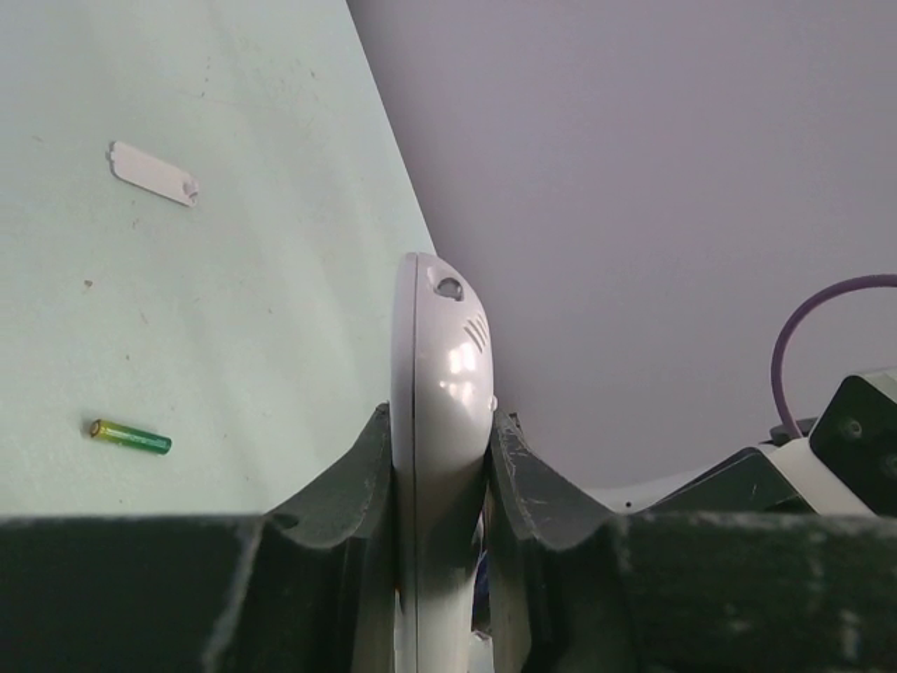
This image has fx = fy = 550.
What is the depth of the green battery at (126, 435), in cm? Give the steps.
Real span ≈ 4.4 cm
Endpoints: (90, 426), (170, 447)
Apparent span = √((170 - 90)² + (447 - 426)²) = 83 px
Distance = focal length · real span / apparent span = 550 · 4.4 / 83 = 29.2 cm
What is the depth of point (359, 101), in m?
0.712
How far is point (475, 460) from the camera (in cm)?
10.3
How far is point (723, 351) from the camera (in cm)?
74.5
